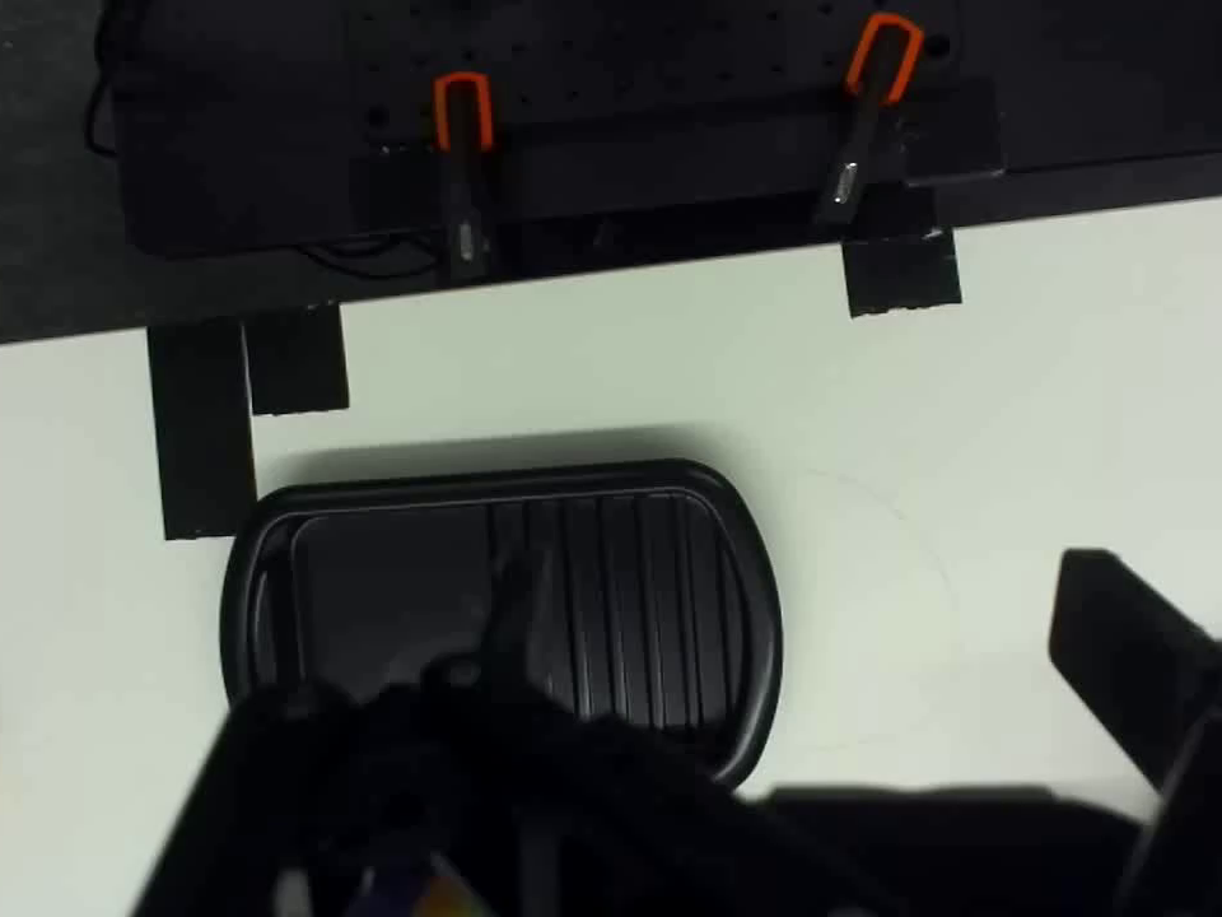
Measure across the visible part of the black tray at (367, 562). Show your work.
Actual span ≈ 25.8 cm
Opposite edges: (236, 543), (780, 635)
Apparent span = √((780 - 236)² + (635 - 543)²) = 552 px
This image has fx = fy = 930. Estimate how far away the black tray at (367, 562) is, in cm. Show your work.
Distance from the camera = focal length · actual span / apparent span = 930 · 25.8 / 552 = 43.5 cm
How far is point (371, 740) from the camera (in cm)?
11.1
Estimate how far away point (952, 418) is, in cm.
42.9
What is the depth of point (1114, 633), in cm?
14.0
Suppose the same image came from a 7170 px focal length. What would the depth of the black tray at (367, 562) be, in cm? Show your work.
Distance from the camera = focal length · actual span / apparent span = 7170 · 25.8 / 552 = 335.1 cm
